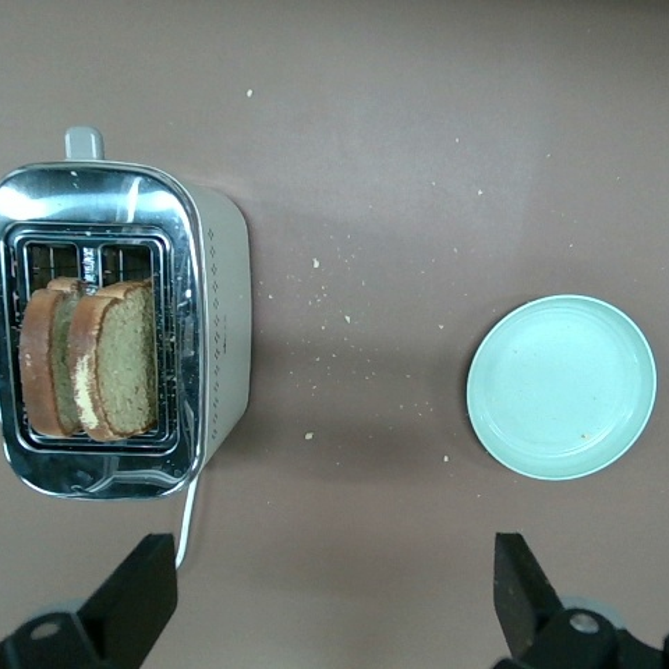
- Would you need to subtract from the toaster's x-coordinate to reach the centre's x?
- No.
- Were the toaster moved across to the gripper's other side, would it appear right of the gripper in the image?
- Yes.
